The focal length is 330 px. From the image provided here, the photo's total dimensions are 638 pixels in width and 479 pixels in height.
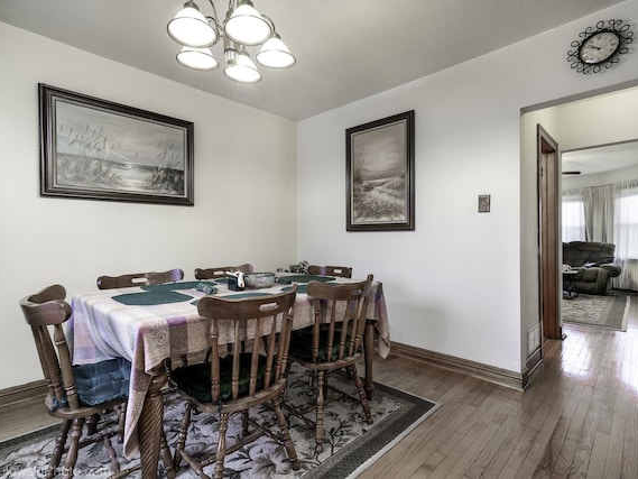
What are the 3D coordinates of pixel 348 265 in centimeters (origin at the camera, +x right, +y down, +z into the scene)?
(34, 30, 380)

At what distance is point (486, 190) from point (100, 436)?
304 centimetres

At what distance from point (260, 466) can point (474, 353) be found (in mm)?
1962

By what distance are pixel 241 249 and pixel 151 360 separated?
244 centimetres

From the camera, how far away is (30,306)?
1342 mm

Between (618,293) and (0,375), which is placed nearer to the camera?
(0,375)

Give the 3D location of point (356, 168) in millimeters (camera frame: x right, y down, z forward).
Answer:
(414, -780, 3643)

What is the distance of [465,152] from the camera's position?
9.29ft

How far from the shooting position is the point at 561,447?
1782 mm

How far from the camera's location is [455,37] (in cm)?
245

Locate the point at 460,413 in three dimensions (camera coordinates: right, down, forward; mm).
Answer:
(939, 1150, 2164)

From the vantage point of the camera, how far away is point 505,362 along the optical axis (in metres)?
2.60

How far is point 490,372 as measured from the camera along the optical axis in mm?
2658

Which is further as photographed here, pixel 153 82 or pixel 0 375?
pixel 153 82

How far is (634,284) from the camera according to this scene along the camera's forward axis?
21.5 ft

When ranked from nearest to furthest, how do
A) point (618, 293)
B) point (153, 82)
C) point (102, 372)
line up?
point (102, 372) → point (153, 82) → point (618, 293)

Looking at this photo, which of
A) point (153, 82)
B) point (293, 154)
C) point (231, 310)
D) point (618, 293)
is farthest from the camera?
point (618, 293)

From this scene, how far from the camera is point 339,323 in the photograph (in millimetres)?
2524

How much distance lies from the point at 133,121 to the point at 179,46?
78 centimetres

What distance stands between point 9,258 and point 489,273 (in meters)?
3.57

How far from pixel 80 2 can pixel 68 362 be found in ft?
7.15

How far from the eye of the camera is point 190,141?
326 cm

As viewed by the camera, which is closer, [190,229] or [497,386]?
[497,386]
